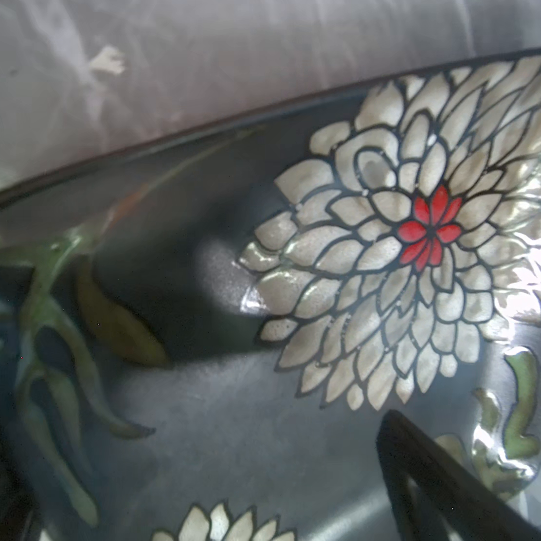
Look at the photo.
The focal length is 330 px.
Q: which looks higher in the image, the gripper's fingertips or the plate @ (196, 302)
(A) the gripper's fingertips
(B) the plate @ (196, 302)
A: (B)
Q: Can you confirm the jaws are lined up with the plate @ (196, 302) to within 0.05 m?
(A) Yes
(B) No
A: (A)
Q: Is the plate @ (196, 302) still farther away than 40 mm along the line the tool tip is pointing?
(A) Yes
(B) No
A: (B)
